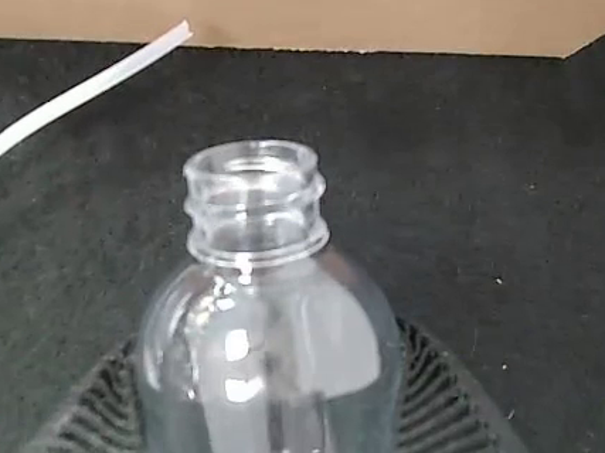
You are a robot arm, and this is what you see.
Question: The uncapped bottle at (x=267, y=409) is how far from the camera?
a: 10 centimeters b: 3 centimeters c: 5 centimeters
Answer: a: 10 centimeters

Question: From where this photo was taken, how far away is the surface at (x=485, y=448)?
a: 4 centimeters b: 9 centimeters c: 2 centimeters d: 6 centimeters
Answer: b: 9 centimeters

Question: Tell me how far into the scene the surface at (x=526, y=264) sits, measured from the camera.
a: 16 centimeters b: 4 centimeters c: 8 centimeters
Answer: a: 16 centimeters

